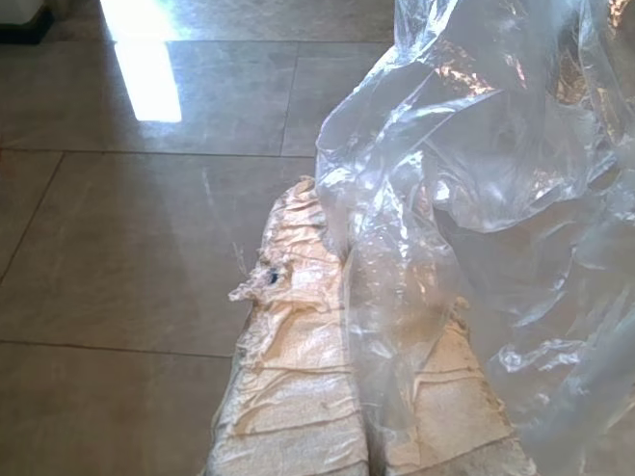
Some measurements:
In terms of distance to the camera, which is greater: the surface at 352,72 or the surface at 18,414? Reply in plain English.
Between the surface at 352,72 and the surface at 18,414, the more distant from the lens is the surface at 352,72.
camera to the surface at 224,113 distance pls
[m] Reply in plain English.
Looking through the camera, the surface at 224,113 is about 1.194 m away.
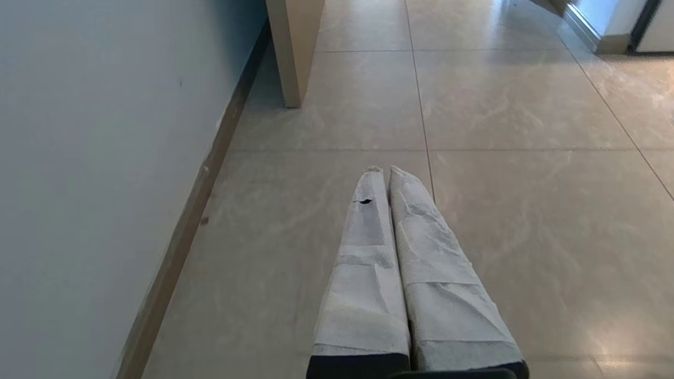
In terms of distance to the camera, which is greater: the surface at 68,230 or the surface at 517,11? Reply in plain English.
Between the surface at 68,230 and the surface at 517,11, the more distant from the lens is the surface at 517,11.
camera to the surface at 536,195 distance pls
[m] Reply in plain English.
Looking through the camera, the surface at 536,195 is about 1.008 m away.
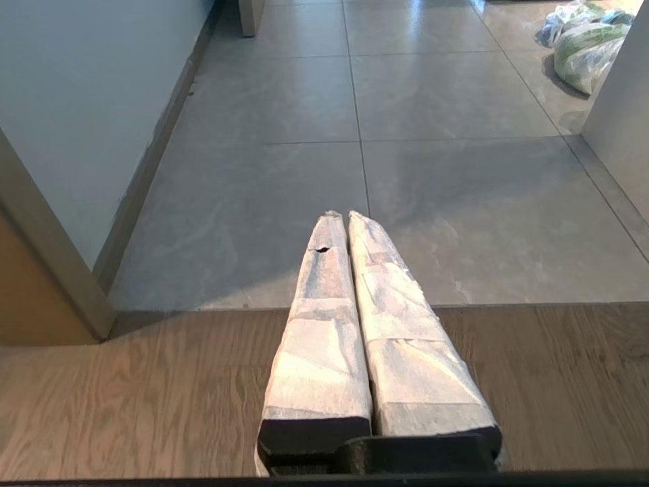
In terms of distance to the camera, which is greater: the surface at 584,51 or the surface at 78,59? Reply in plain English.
Between the surface at 584,51 and the surface at 78,59, the more distant from the lens is the surface at 584,51.
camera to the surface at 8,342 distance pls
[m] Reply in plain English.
Looking through the camera, the surface at 8,342 is about 0.840 m away.
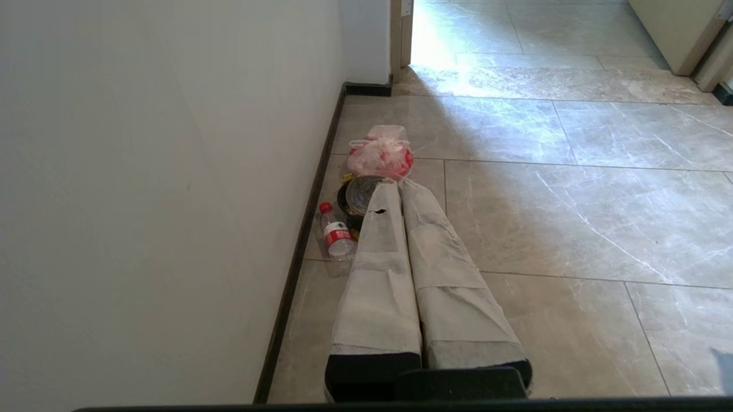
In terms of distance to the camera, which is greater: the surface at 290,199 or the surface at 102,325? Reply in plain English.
Between the surface at 290,199 and the surface at 102,325, the more distant from the lens is the surface at 290,199.
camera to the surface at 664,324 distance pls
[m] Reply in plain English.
Looking through the camera, the surface at 664,324 is about 0.779 m away.
